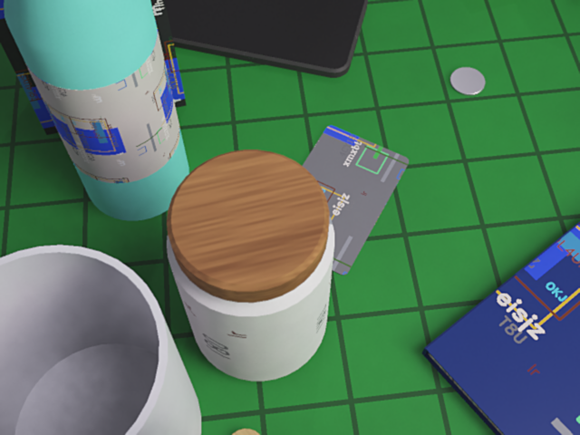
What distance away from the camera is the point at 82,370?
36.8 centimetres

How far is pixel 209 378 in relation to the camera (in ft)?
1.213

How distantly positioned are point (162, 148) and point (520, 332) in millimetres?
203

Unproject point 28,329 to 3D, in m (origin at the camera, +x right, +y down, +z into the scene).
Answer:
(-0.117, 0.050, 0.329)

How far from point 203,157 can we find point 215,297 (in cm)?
16.3

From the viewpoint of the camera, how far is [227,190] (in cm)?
29.3

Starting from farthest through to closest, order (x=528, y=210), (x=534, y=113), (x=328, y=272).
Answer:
(x=534, y=113) > (x=528, y=210) > (x=328, y=272)

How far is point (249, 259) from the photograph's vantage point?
10.95 inches

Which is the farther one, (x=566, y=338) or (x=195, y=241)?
(x=566, y=338)

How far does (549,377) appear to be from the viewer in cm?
35.9

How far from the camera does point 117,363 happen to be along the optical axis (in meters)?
0.370

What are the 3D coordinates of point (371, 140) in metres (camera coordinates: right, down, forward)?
(0.049, -0.046, 0.440)

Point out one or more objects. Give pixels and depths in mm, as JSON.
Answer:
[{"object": "jar", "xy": [253, 261], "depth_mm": 278}]

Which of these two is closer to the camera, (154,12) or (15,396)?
(15,396)

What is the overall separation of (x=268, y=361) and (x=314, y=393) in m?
0.042

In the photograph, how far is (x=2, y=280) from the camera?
290mm

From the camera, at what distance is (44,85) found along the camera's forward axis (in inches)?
12.59

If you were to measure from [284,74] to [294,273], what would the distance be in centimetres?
22.0
